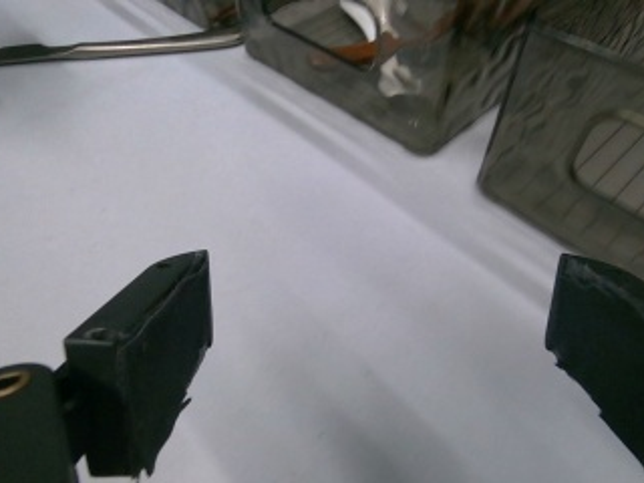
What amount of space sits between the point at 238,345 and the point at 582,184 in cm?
13.6

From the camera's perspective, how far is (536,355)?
0.150 m

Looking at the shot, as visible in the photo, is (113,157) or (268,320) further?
(113,157)

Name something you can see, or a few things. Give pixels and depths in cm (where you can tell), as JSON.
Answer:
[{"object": "white worktop", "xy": [312, 250], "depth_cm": 18.3}, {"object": "white spoon", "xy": [365, 19]}, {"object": "long metal utensil", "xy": [91, 49], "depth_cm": 28.4}]

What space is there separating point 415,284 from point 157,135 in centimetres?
15.7

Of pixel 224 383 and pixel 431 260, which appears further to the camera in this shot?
pixel 431 260

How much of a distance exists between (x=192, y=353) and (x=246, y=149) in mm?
153

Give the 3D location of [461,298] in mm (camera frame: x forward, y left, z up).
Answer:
(165, -53, -22)

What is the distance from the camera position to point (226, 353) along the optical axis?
0.158 metres

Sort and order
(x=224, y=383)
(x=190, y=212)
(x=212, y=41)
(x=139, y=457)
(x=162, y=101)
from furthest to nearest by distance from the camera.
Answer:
(x=212, y=41) > (x=162, y=101) > (x=190, y=212) > (x=224, y=383) > (x=139, y=457)

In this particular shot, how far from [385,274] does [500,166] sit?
6.5cm

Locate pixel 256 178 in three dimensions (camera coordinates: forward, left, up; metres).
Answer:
(0.210, 0.031, 0.030)

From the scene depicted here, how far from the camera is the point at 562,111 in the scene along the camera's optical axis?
142 mm

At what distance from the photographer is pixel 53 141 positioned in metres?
0.236

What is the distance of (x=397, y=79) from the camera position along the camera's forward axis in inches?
7.53

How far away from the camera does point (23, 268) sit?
18.7 cm

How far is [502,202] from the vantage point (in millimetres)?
186

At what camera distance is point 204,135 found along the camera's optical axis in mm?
231
